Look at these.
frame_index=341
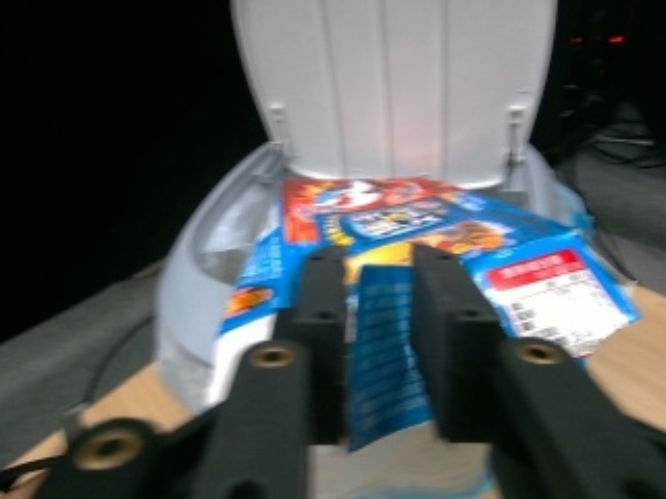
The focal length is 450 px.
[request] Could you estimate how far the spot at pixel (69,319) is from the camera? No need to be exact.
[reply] 1552 millimeters from the camera.
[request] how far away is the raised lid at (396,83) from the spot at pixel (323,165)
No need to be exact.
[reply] Just about 73 millimeters.
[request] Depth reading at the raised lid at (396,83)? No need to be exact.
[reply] I'd estimate 255 millimeters.
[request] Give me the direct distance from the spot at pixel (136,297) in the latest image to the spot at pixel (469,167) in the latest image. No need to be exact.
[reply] That's roughly 1536 millimeters.
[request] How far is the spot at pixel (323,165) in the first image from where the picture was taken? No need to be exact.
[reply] Close to 302 millimeters.
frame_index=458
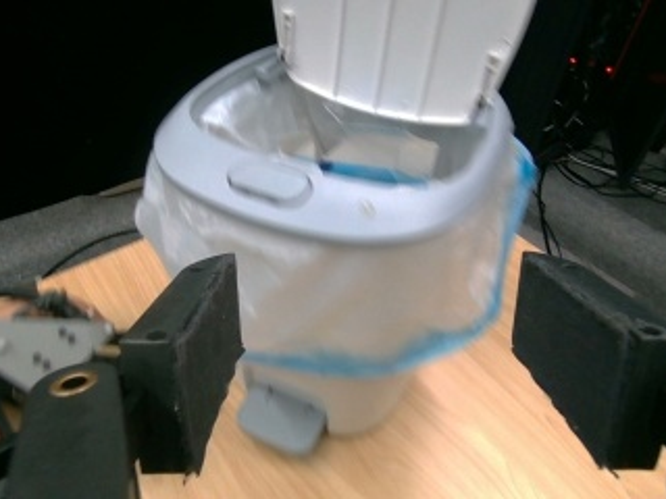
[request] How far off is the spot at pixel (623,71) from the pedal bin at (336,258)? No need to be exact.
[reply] Around 2125 millimeters, point to point.
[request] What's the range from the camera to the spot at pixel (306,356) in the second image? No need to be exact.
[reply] It's 264 millimeters away.
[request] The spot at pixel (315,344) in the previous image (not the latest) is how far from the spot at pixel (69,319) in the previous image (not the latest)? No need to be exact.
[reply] 1743 millimeters or so.
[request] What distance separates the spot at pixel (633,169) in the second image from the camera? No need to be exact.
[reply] 1520 millimeters from the camera.
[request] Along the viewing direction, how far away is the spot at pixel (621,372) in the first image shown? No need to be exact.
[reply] Approximately 402 millimeters.
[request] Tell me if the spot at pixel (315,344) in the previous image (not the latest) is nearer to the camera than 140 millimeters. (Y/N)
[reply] Y
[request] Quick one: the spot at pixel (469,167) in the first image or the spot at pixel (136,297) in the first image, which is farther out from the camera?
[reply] The spot at pixel (136,297) in the first image is the more distant one.
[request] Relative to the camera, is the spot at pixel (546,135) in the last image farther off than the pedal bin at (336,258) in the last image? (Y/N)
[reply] Y
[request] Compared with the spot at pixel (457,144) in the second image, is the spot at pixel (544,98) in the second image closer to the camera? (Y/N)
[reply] N
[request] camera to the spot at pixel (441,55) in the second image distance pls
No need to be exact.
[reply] Estimated at 289 millimeters.
